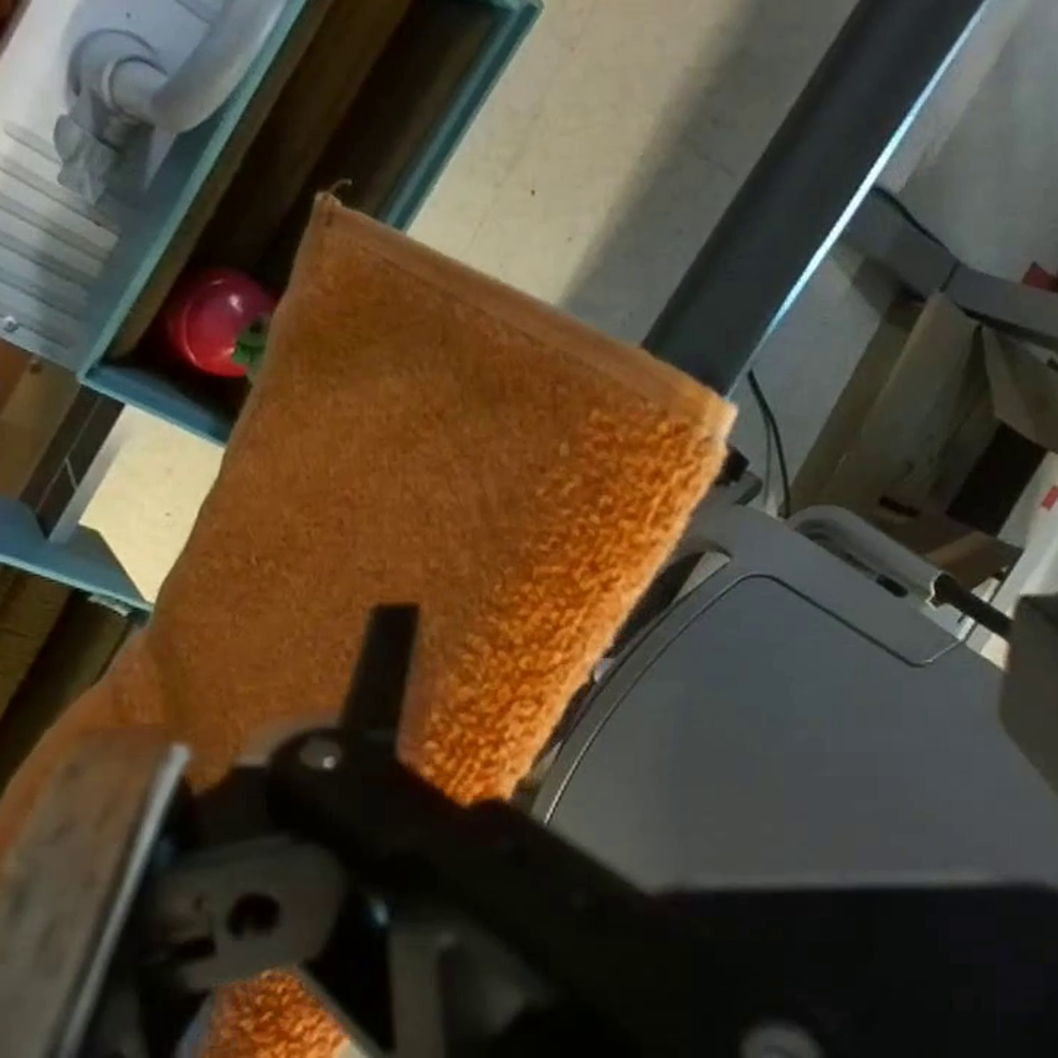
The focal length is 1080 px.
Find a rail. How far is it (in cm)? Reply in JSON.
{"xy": [813, 191], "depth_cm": 20.8}
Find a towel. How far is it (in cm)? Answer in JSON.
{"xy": [434, 456], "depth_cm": 22.4}
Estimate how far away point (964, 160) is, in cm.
156.4
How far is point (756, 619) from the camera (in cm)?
98.4
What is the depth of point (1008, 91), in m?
1.556
